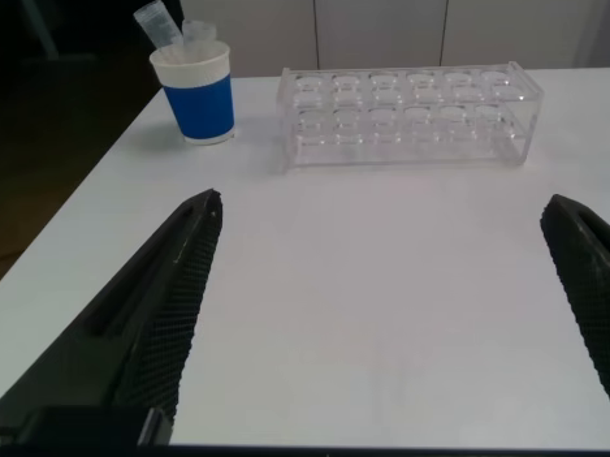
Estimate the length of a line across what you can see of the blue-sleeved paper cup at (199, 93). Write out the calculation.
True size ≈ 6.5 cm
Endpoints: (166, 97), (231, 91)
Size in the image = √((231 - 166)² + (97 - 91)²) = 65 px
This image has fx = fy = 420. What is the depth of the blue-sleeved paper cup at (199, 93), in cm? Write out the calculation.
Depth = focal length · true size / size in the image = 420 · 6.5 / 65 = 42.0 cm
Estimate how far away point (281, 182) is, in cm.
40.2
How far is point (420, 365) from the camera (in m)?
0.254
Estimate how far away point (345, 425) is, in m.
0.228
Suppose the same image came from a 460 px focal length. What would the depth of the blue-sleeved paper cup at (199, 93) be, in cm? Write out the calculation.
Depth = focal length · true size / size in the image = 460 · 6.5 / 65 = 46.0 cm
